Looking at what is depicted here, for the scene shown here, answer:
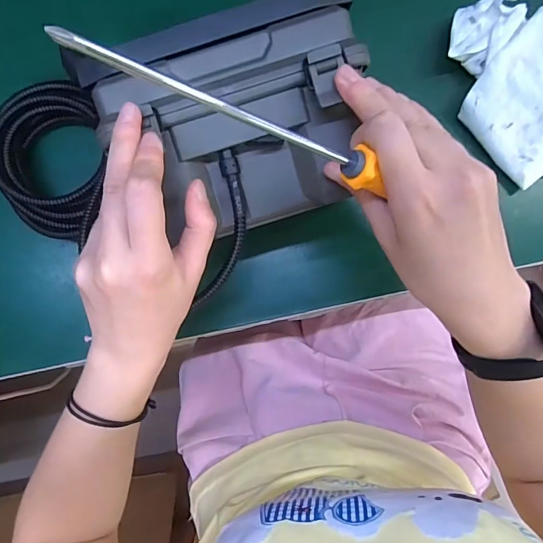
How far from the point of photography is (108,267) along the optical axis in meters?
0.224

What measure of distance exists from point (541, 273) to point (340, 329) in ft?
2.583

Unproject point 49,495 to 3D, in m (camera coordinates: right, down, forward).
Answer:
(-0.165, 0.167, 0.297)

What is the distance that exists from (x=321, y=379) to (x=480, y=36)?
1.171 feet

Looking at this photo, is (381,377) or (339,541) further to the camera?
(381,377)

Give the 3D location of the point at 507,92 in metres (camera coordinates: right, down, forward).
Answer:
(0.187, -0.140, 0.360)

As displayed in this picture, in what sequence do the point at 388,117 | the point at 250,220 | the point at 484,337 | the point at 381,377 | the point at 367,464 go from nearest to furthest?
the point at 388,117
the point at 484,337
the point at 250,220
the point at 367,464
the point at 381,377

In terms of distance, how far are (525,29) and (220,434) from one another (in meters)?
0.468

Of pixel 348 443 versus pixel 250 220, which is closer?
pixel 250 220

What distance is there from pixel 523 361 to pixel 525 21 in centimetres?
27.7

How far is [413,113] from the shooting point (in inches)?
10.05

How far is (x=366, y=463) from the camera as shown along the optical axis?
39.1 cm

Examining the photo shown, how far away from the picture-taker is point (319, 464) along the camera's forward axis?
389mm

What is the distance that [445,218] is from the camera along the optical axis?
22.7 cm

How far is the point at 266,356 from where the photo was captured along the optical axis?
1.579 ft

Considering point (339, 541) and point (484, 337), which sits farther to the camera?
point (484, 337)

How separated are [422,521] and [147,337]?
0.640 ft

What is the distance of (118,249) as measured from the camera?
0.745ft

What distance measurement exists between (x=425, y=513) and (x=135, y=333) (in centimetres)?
20.3

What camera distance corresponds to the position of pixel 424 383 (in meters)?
0.463

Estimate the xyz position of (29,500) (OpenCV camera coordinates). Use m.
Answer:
(-0.190, 0.181, 0.312)

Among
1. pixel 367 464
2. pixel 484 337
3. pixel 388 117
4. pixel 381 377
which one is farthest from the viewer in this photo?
pixel 381 377

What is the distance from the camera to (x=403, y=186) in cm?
22.7
